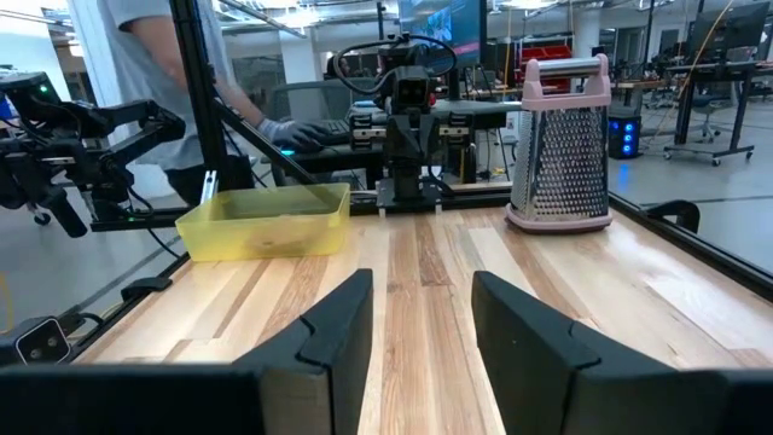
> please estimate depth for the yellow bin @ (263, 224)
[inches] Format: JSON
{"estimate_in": 23.1}
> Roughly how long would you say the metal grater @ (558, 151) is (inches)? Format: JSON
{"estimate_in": 9.9}
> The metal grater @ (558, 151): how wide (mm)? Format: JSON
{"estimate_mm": 126}
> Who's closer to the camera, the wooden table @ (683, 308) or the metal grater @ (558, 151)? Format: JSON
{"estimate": "wooden table"}
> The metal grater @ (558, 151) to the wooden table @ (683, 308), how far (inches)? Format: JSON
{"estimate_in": 10.4}
